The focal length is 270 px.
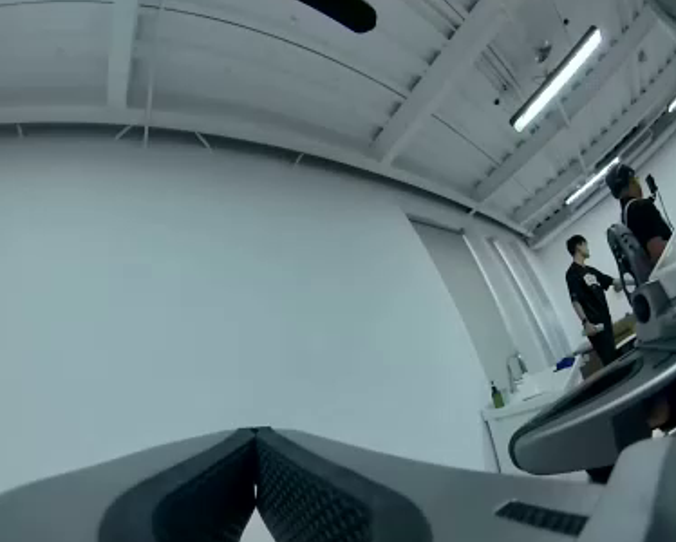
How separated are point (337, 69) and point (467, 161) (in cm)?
200.3

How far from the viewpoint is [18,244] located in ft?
1.85

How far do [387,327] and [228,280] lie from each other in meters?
0.85

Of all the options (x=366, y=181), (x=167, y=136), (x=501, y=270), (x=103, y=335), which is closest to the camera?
(x=103, y=335)

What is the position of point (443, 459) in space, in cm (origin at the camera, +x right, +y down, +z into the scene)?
(56.6, 89.0, 118.8)

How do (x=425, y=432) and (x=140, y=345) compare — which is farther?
(x=425, y=432)

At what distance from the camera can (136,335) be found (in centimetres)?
71.3

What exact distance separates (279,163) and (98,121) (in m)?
1.15

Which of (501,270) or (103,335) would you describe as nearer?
(103,335)

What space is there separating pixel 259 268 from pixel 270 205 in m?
0.46

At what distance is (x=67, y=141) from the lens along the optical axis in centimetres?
92.0

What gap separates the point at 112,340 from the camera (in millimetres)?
654

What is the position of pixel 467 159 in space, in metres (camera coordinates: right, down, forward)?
(1.477, -1.225, 3.017)

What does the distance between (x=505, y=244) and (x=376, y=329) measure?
4.01 m

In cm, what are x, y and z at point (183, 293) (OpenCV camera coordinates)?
(-56.9, 8.0, 90.0)

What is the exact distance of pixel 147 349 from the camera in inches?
28.02

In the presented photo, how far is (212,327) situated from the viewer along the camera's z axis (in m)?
0.90

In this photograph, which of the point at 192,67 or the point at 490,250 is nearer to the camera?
the point at 192,67

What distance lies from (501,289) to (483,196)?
3.918 feet

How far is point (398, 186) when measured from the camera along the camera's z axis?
2.74m

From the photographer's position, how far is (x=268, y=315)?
107.2cm

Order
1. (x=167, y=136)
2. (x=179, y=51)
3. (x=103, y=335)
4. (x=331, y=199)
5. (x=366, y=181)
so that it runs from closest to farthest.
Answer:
(x=103, y=335), (x=179, y=51), (x=167, y=136), (x=331, y=199), (x=366, y=181)

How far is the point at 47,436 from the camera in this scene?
38.6 cm
